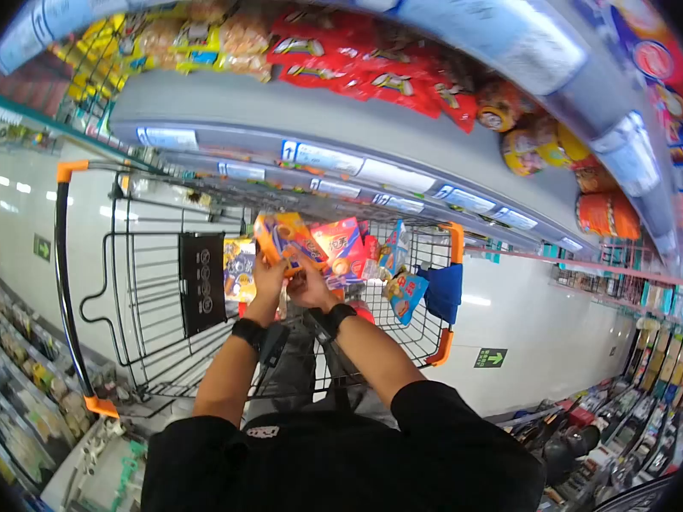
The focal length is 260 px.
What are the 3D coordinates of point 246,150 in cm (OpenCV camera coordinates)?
(-12.6, -14.0, 31.3)

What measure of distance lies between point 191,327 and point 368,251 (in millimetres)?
464

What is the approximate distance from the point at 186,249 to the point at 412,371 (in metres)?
0.502

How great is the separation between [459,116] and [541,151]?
117 mm

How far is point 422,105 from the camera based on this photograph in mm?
274

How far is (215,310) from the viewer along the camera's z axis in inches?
23.77

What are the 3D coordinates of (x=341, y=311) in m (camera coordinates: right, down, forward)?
(0.001, 0.102, 0.476)

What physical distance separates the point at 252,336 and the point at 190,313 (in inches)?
9.24

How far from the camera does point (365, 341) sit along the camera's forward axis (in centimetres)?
42.7

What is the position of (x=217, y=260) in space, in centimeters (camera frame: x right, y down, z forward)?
(-31.3, 1.1, 61.6)

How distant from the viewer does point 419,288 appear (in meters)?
0.611

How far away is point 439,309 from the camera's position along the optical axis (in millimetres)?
557

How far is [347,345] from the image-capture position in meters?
0.436

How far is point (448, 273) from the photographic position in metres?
0.522

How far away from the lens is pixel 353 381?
60.1 cm

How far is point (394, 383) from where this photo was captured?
1.143 ft
